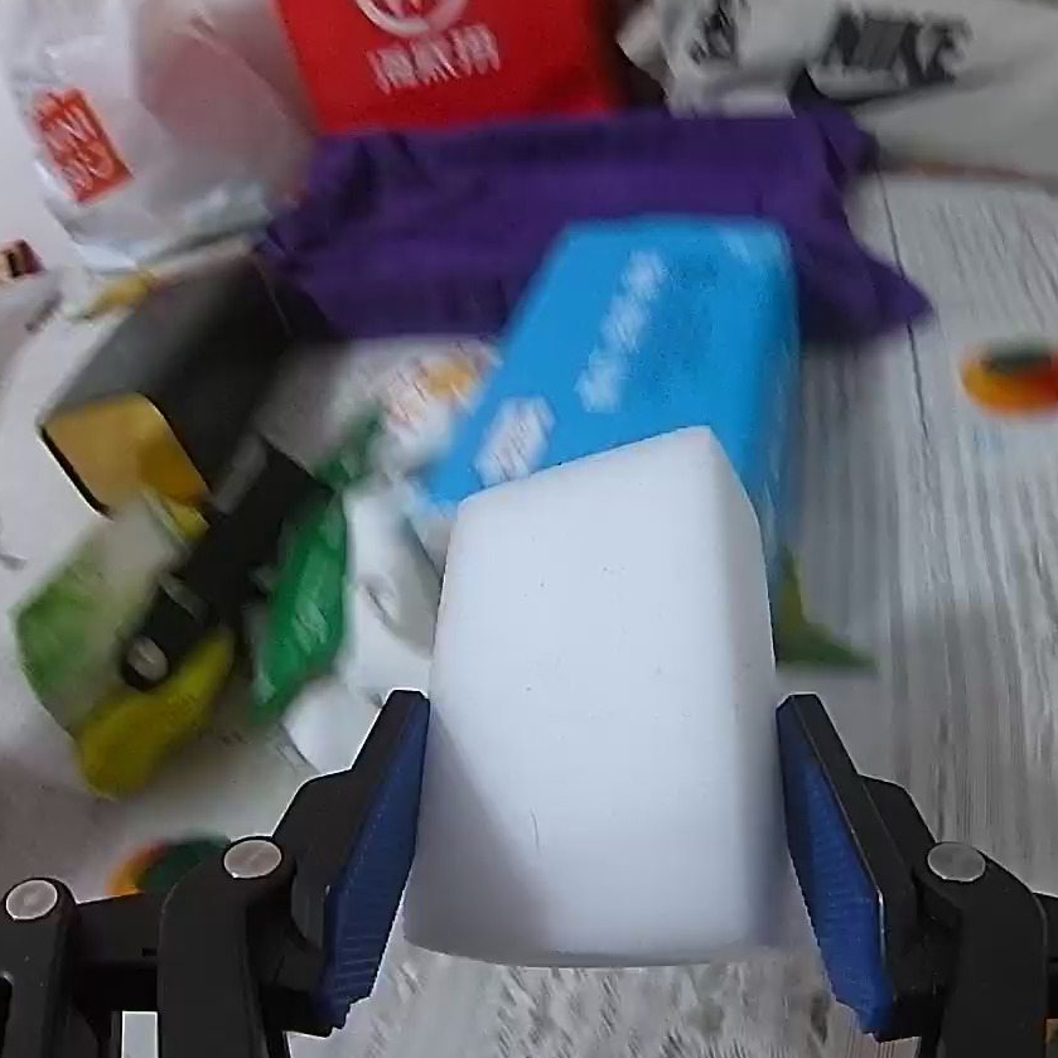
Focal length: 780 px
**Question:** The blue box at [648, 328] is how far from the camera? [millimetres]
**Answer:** Its depth is about 227 millimetres.

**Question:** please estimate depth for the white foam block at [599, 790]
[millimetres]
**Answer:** Roughly 99 millimetres from the viewpoint.

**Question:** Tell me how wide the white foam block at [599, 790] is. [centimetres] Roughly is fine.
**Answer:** 5 centimetres

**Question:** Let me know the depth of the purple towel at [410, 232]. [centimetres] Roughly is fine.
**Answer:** It's about 45 centimetres away.

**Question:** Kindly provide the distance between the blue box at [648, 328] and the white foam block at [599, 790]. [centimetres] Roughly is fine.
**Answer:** I'd say 16 centimetres.

